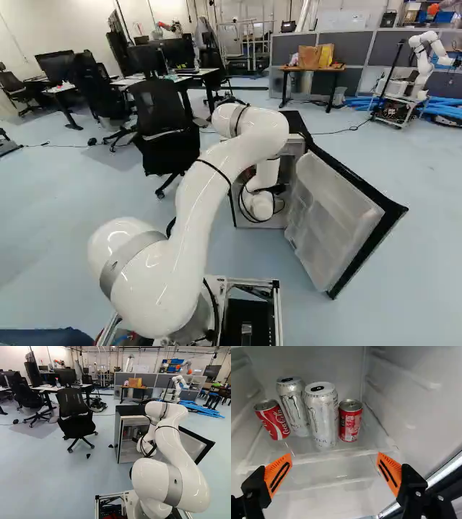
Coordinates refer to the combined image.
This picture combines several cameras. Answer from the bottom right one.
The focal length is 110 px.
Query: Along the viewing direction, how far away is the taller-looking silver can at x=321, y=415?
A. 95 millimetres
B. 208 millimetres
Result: B
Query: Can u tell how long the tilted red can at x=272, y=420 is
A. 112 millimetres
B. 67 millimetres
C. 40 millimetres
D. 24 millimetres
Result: A
